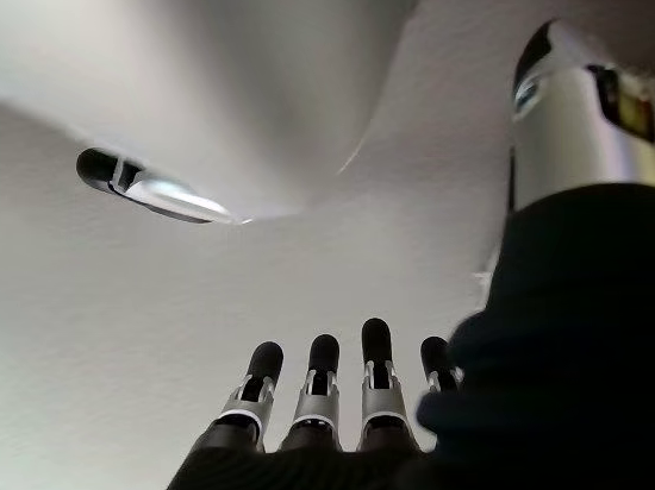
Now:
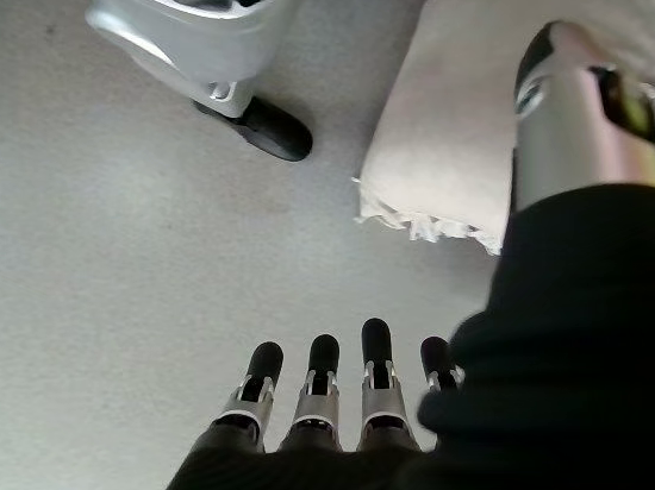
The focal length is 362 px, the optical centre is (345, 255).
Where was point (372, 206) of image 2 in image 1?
hidden
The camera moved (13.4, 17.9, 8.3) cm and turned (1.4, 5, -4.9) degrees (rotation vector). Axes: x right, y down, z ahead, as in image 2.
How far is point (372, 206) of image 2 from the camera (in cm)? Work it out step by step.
Match in image 1: hidden, so can't triangulate
Depth by eye ~ 48.1 cm
